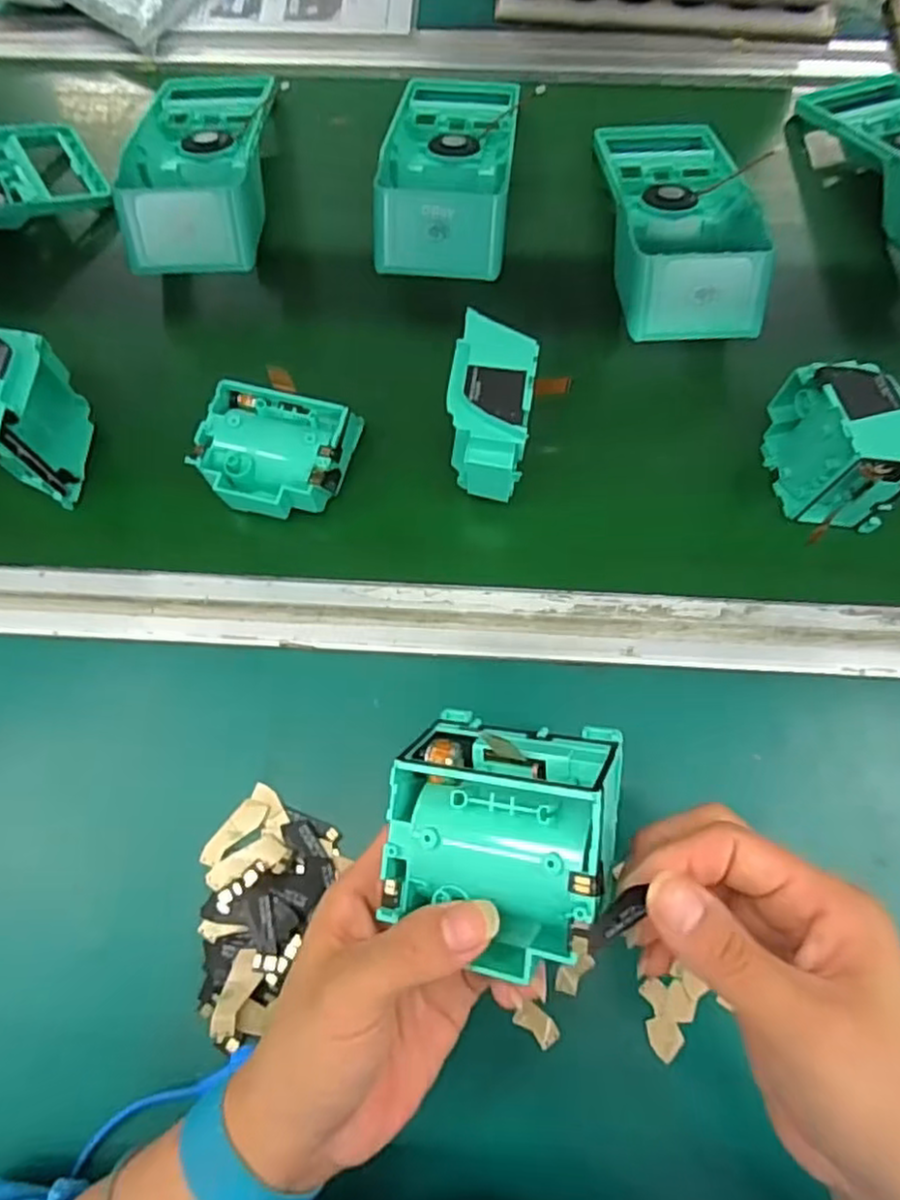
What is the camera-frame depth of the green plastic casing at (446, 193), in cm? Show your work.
Opposite edges: (449, 80), (449, 279)
True span across the view ≈ 13.1 cm
Apparent span = 279 − 80 = 199 px
Focal length ≈ 700 px
Distance from the camera = focal length × true span / apparent span = 700 × 13.1 / 199 = 46.1 cm
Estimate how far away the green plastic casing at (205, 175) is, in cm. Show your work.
Opposite edges: (195, 76), (195, 274)
True span across the view ≈ 13.2 cm
Apparent span = 274 − 76 = 198 px
Distance from the camera = focal length × true span / apparent span = 700 × 13.2 / 198 = 46.7 cm
